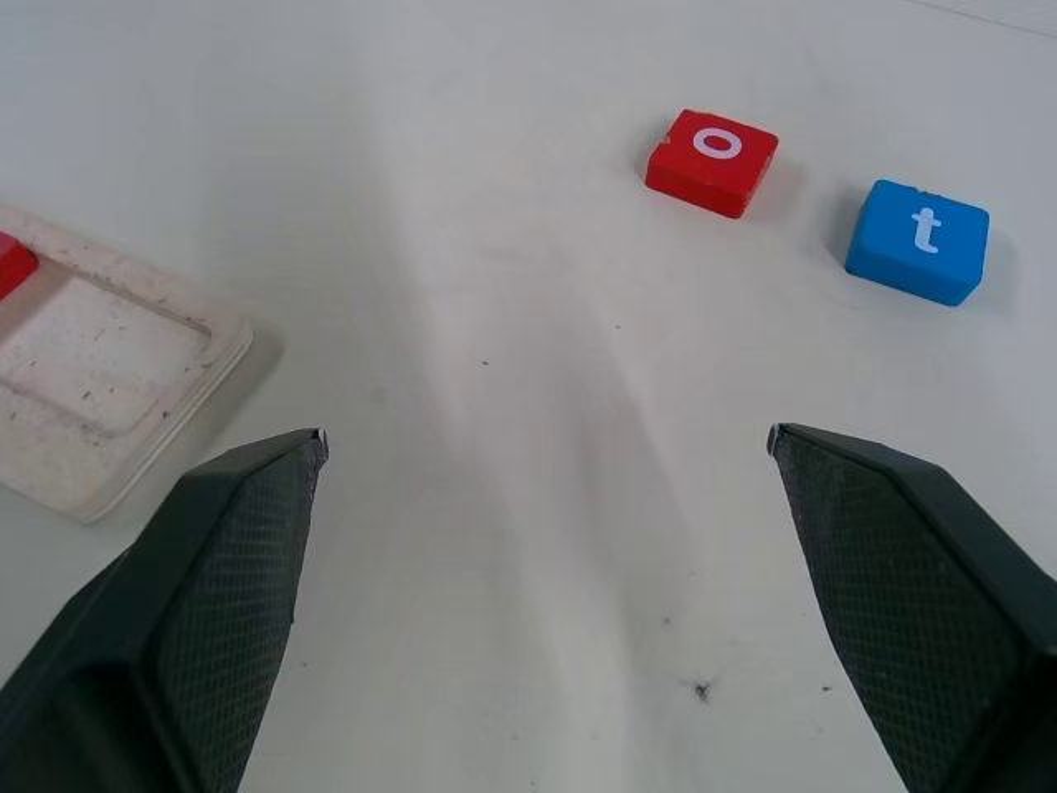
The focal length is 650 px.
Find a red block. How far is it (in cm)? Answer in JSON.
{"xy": [714, 157], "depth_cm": 18.7}
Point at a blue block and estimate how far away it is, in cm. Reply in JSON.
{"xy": [919, 243], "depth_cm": 16.7}
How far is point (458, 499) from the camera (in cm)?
14.2
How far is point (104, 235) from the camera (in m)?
0.189
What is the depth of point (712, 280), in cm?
17.3
